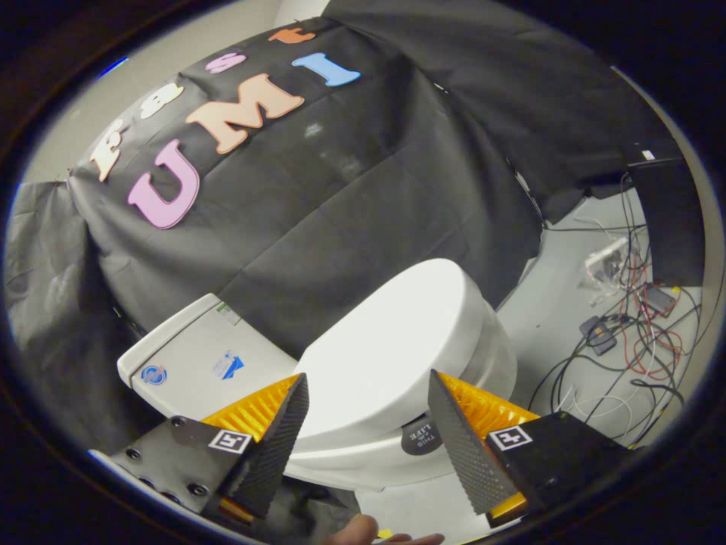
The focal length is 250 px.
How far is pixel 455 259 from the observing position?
2.447 ft

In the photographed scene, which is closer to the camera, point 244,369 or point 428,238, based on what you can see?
point 244,369

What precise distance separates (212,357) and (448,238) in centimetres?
73.0

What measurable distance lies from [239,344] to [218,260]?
0.39 meters

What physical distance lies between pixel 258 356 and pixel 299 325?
292 mm

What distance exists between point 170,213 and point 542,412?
1206 millimetres

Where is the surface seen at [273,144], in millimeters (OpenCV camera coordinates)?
(-285, -464, 647)

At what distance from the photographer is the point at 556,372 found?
14.62 inches

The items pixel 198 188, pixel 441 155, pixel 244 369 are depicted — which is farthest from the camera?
pixel 441 155

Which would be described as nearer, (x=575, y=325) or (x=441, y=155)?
(x=575, y=325)

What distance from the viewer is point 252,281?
0.71 metres

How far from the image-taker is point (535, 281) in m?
0.68

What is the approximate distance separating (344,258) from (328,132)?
47.4 centimetres

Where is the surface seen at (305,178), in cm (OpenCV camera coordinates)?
(-17.7, -32.9, 69.2)

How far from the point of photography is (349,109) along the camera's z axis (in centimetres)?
66.5

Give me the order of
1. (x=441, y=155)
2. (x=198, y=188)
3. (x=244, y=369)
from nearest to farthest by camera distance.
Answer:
(x=244, y=369) < (x=198, y=188) < (x=441, y=155)

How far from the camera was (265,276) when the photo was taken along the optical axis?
0.71 meters

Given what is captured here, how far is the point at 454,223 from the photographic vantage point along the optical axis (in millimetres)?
745

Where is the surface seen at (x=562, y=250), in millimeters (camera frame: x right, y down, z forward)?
(710, -99, 675)

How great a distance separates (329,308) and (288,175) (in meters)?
0.49

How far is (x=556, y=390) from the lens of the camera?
0.33 metres

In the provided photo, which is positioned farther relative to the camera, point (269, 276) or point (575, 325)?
point (269, 276)

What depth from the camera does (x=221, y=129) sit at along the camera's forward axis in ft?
1.90
